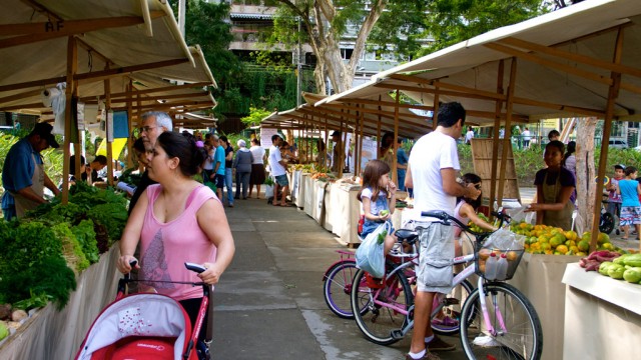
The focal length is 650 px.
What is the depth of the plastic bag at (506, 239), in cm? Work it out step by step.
Opposite edges: (483, 242), (524, 245)
Real size ~ 30.3 cm
Size in the image = sqrt((524 - 483)**2 + (245 - 242)**2) = 41 px
Depth = focal length * real size / size in the image = 650 * 30.3 / 41 = 480.4 cm
